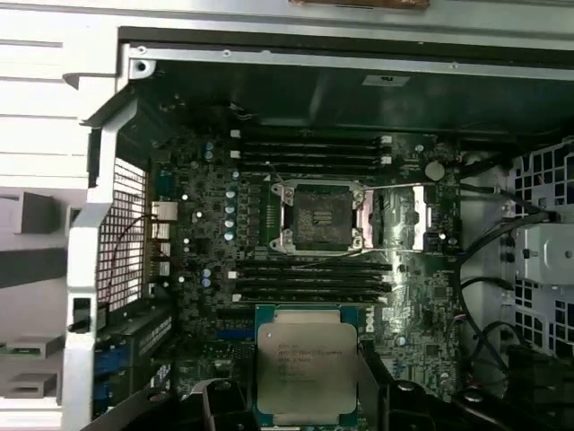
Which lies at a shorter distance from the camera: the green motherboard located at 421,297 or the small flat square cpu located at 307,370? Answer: the small flat square cpu
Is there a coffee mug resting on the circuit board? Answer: No, there is no coffee mug on the circuit board.
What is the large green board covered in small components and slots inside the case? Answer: It is a computer motherboard.
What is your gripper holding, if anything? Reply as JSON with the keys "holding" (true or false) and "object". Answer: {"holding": true, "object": "cpu"}
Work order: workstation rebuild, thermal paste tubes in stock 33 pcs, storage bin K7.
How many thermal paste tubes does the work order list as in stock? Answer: 33 pcs
